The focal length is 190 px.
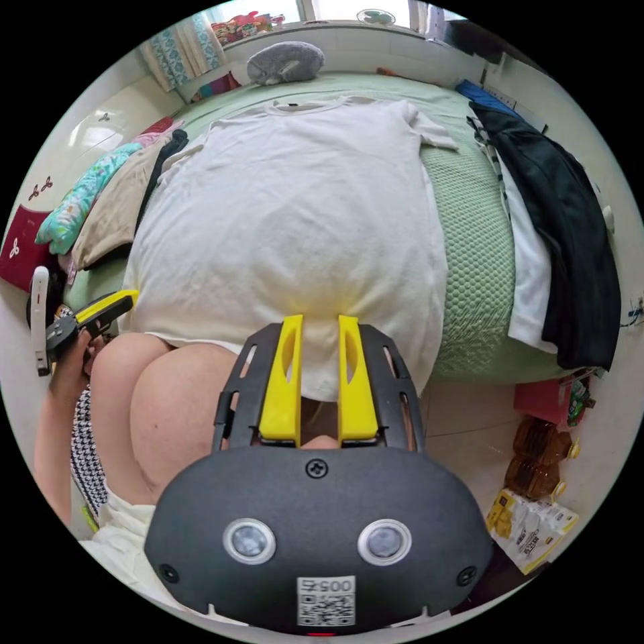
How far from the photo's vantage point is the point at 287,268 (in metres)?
0.179

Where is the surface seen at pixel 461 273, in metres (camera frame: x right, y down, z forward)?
(0.143, -0.054, 0.158)

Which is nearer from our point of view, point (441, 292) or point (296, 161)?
point (441, 292)

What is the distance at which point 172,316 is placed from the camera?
0.212m

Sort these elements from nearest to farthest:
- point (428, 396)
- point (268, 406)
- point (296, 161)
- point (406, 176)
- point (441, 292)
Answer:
point (268, 406)
point (441, 292)
point (406, 176)
point (296, 161)
point (428, 396)

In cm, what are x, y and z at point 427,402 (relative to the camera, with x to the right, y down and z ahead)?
(40.1, 29.4, 61.6)

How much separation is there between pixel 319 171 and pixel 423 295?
0.203 metres

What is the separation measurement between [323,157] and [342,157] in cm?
2.8

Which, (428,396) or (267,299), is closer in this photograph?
(267,299)

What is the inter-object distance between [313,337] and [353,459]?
0.137m

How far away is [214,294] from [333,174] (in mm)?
207

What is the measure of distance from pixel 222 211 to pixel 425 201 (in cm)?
25.8

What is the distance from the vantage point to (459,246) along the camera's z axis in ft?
0.525

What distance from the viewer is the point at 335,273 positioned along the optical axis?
6.73 inches

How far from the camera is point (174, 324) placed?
8.38 inches

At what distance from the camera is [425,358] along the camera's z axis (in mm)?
171

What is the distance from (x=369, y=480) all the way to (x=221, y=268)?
227 mm

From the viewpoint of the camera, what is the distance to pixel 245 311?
190mm

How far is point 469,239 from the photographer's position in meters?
0.159

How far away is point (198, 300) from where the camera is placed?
19.9 centimetres

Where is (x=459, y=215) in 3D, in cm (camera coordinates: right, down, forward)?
(16.3, -13.1, 16.6)

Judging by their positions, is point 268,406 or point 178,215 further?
point 178,215

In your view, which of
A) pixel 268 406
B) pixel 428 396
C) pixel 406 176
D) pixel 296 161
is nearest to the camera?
pixel 268 406
